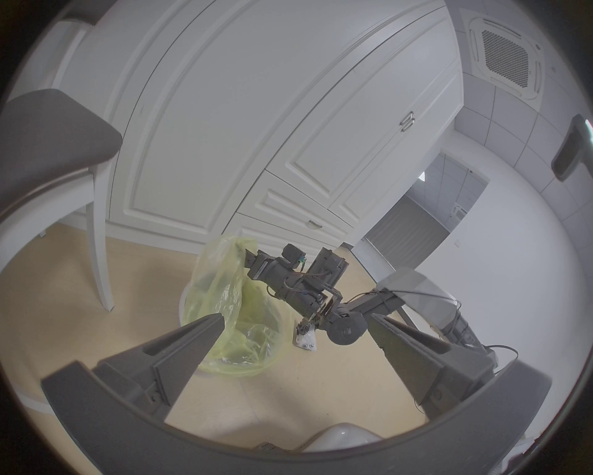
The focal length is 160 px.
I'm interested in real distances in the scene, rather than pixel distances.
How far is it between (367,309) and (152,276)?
24.43 inches

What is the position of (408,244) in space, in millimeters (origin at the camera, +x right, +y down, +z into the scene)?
(4194, 225, 5256)

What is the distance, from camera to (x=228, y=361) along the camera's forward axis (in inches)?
8.08

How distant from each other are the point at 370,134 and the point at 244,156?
51.0cm

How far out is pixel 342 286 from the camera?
1384 millimetres

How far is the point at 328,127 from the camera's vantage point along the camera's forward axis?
1.531 ft

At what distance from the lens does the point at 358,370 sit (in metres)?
0.674

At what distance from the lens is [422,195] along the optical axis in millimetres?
4815

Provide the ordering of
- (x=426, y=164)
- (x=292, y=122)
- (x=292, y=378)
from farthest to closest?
1. (x=426, y=164)
2. (x=292, y=378)
3. (x=292, y=122)

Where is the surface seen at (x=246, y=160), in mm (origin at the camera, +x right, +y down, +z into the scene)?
(-147, -229, 438)

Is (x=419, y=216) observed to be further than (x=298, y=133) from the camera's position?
Yes

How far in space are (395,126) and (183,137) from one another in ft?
2.696

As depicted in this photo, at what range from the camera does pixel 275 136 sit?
421 millimetres

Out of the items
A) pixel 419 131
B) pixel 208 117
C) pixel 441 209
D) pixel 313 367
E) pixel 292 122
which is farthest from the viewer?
pixel 441 209

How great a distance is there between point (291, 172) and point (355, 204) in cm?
48.3

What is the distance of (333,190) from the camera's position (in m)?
0.700

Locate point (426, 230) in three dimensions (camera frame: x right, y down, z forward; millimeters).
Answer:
(4935, -287, 5020)

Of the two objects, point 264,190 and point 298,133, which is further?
point 264,190

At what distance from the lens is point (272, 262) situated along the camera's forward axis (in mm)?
301

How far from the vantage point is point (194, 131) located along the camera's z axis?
31.1cm

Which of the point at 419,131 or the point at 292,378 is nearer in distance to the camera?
the point at 292,378

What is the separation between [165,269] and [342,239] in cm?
99.7

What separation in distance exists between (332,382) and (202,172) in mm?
921
